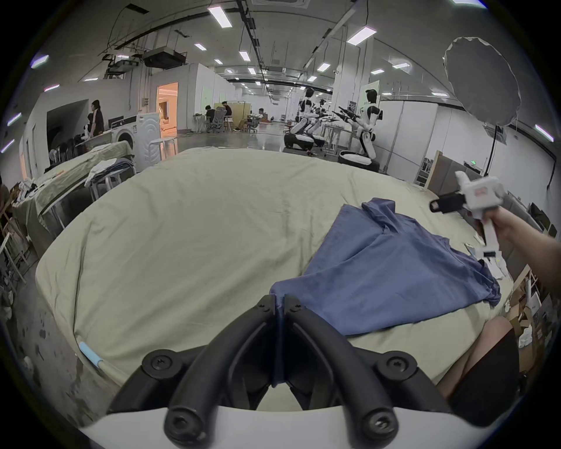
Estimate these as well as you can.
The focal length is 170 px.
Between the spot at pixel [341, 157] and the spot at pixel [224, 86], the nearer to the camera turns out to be the spot at pixel [341, 157].
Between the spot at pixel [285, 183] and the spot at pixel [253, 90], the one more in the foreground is the spot at pixel [285, 183].
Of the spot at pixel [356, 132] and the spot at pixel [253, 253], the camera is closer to the spot at pixel [253, 253].
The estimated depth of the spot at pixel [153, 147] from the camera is 1.6 m.
